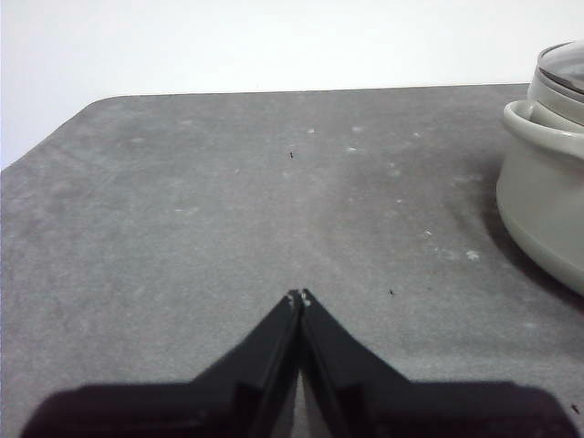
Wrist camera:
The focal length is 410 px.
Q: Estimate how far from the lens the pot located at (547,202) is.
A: roughly 0.286m
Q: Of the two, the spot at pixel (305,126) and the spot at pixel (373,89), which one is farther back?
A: the spot at pixel (373,89)
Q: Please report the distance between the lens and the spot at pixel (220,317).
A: roughly 0.294m
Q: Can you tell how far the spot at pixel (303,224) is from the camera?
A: roughly 0.390m
